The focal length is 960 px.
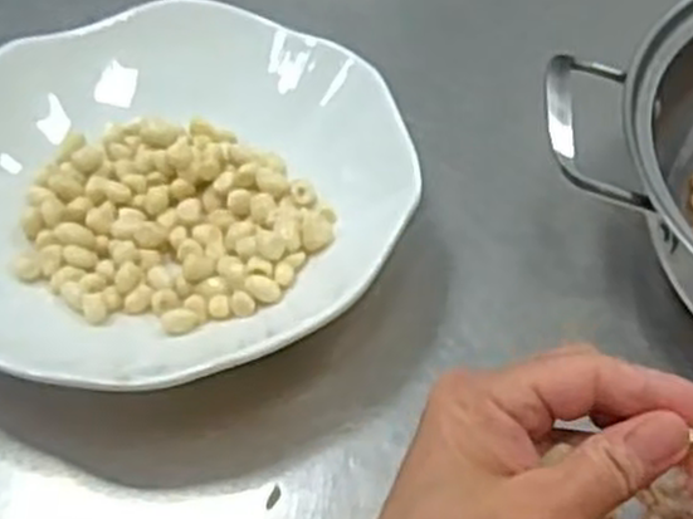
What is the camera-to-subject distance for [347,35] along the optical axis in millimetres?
568

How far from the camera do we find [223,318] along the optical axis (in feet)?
1.361

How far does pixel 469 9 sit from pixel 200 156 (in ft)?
0.688

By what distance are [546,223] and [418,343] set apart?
93mm

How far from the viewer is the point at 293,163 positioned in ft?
1.562

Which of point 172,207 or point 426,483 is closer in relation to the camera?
point 426,483

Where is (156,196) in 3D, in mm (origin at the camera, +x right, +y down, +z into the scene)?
(-89, -30, 465)

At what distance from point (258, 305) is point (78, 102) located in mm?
152

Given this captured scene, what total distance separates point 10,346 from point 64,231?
2.40 inches

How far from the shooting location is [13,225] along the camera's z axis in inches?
17.75

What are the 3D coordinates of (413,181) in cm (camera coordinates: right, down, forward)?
(3.0, -3.5, 43.0)

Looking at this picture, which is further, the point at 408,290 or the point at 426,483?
the point at 408,290

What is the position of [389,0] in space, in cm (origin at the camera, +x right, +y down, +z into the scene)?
(2.7, -15.8, 58.9)

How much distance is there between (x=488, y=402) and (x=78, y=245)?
9.27 inches

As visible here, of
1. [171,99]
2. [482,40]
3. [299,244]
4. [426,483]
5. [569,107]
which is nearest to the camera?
[426,483]

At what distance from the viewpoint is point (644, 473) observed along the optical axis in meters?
0.277

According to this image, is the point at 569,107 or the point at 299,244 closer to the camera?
the point at 569,107

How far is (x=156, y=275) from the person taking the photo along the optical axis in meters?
0.433

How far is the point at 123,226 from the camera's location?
0.454m

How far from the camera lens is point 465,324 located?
431mm

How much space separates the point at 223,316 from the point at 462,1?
0.276 metres

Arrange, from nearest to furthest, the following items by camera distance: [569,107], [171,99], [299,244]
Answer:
1. [569,107]
2. [299,244]
3. [171,99]

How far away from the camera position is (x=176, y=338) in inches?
16.28
